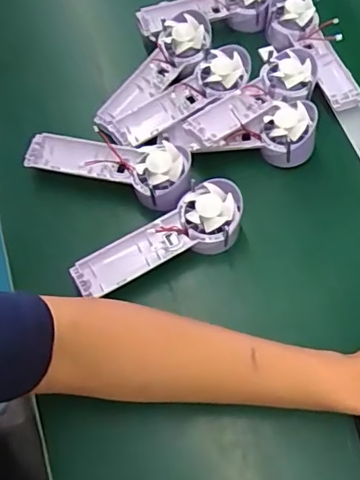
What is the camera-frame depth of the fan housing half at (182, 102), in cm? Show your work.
Edges: (121, 144), (248, 53)
Real size across the view ~ 17.5 cm
Size in pixels = sqrt((248 - 121)**2 + (144 - 53)**2) = 156 px
Focal length ~ 510 px
Depth = focal length * real size / size in pixels = 510 * 17.5 / 156 = 57.2 cm
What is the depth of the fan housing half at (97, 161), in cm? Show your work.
Edges: (36, 134), (190, 185)
Real size across the view ~ 16.9 cm
Size in pixels = sqrt((190 - 36)**2 + (185 - 134)**2) = 162 px
Depth = focal length * real size / size in pixels = 510 * 16.9 / 162 = 53.2 cm
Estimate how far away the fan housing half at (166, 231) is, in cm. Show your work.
Edges: (80, 294), (241, 192)
Real size across the view ~ 18.5 cm
Size in pixels = sqrt((241 - 80)**2 + (294 - 192)**2) = 191 px
Depth = focal length * real size / size in pixels = 510 * 18.5 / 191 = 49.4 cm
